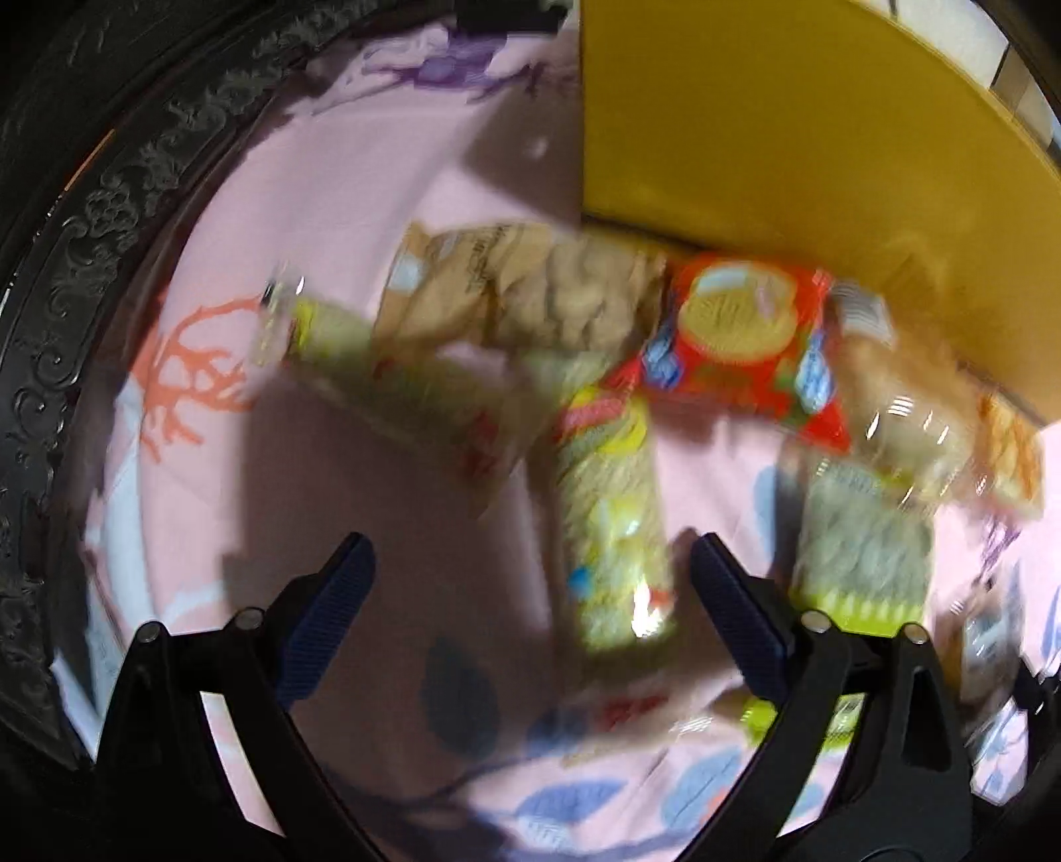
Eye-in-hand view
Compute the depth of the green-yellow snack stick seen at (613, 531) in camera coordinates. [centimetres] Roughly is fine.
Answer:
~10 centimetres
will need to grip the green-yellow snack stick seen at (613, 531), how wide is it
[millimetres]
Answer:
~26 millimetres
